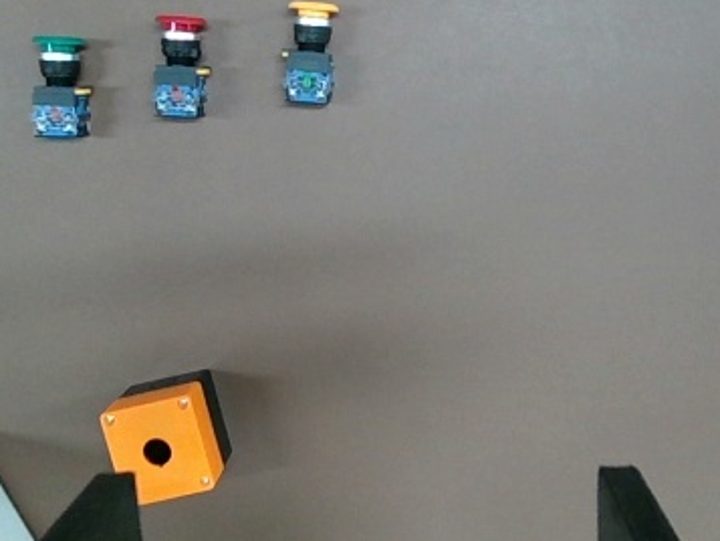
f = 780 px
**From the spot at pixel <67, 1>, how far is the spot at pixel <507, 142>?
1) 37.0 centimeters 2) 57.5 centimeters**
1) 37.0 centimeters

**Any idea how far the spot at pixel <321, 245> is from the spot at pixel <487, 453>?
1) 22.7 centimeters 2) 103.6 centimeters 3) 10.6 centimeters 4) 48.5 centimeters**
1) 22.7 centimeters

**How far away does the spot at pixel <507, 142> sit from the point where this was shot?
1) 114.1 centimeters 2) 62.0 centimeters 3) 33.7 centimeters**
2) 62.0 centimeters

